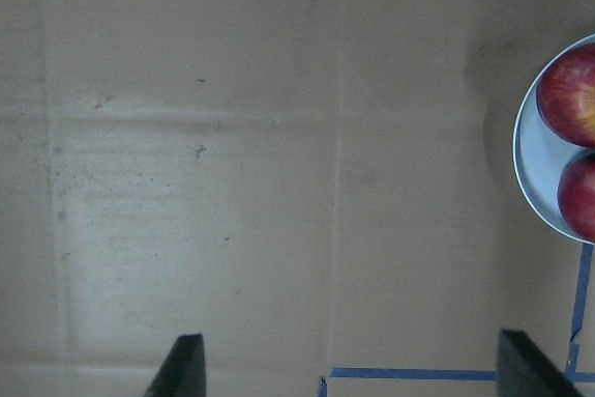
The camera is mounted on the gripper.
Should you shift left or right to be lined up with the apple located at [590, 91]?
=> Going by the photo, right.
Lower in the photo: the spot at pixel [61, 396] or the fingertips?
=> The spot at pixel [61, 396] is lower in the photo.
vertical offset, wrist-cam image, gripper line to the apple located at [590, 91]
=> That's 4 inches up, gripper frame.
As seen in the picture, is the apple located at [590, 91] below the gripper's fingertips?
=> No.
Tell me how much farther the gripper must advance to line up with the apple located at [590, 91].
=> 8 inches along the approach axis.
